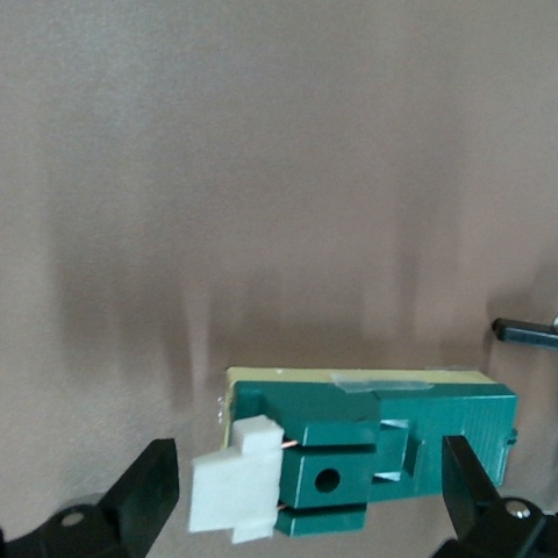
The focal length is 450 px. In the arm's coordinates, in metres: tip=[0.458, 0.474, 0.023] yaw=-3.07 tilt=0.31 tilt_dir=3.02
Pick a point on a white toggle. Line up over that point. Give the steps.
White toggle: pixel (236, 494)
Going straight down, the gripper lands at: (310, 444)
Offset right in the image: about -0.028 m
Offset up in the image: about 0.000 m
Image right, in the arm's axes = (cos(yaw), sin(yaw)) = (cos(-3.07), sin(-3.07)) = (-0.997, -0.072)
Image up, in the arm's axes = (-sin(yaw), cos(yaw)) = (0.072, -0.997)
Move = offset right * image right + offset up * image up = -0.028 * (-0.997, -0.072) + 0.000 * (0.072, -0.997) = (0.028, 0.002) m
Goal = tip + move = (0.458, 0.474) + (0.028, 0.002) = (0.486, 0.476) m
Distance to move = sqrt(0.028^2 + 0.002^2) = 0.028 m
Already lined up (within 0.02 m)? 0.028 >= 0.02, so no
